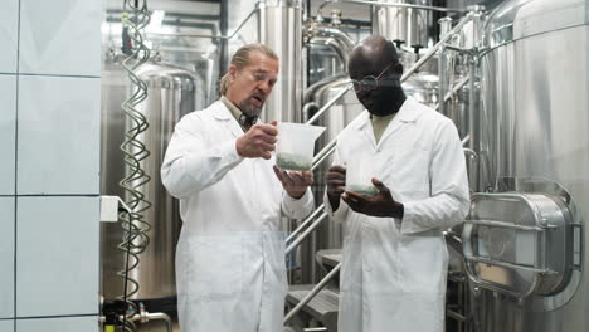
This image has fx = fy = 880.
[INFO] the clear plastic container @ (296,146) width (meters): 0.12
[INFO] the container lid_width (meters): 0.43
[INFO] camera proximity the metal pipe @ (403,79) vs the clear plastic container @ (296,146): clear plastic container
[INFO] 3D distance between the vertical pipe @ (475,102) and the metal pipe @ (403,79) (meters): 0.46
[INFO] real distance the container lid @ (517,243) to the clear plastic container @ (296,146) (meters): 1.03
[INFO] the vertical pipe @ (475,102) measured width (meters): 0.04
